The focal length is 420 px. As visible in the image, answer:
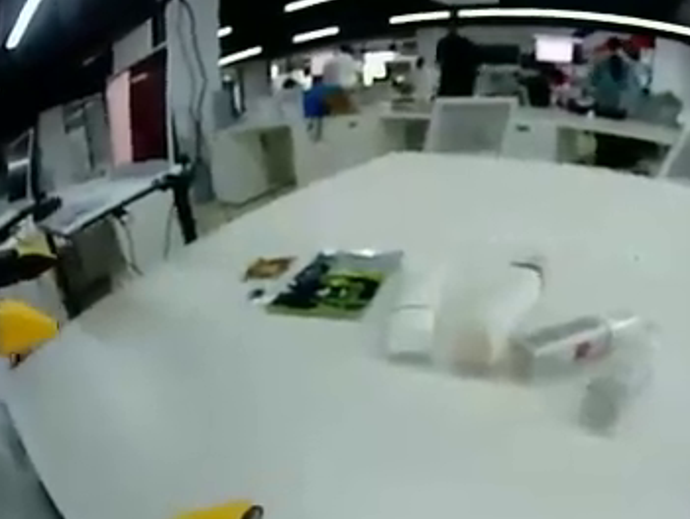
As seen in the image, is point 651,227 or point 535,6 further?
point 535,6

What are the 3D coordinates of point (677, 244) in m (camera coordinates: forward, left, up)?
(0.478, -0.488, 0.042)

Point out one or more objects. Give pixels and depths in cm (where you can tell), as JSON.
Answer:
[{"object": "long white tube", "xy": [413, 313], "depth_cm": 34.8}, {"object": "small clear bottle", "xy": [608, 403]}, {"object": "dark green printed packet", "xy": [327, 284], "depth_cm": 48.4}, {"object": "fatter white bottle", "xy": [490, 309], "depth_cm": 32.3}]

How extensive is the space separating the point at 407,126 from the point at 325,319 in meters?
2.59

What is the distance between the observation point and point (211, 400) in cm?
33.3

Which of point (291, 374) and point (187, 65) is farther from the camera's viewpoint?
point (187, 65)

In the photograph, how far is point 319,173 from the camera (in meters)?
3.18

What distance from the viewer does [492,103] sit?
1.76 m

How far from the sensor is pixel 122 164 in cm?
86.1

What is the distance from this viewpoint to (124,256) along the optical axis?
1.96 meters

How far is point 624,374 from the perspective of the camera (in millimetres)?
231

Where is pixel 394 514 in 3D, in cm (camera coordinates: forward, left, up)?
(20.7, -2.1, -14.6)

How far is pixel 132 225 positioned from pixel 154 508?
1.97 m

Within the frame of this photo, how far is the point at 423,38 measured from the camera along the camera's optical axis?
5400mm

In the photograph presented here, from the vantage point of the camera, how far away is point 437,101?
1.70 m

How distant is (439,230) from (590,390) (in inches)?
15.27

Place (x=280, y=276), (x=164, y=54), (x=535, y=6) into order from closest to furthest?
(x=280, y=276)
(x=164, y=54)
(x=535, y=6)

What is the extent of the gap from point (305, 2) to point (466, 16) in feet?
7.38
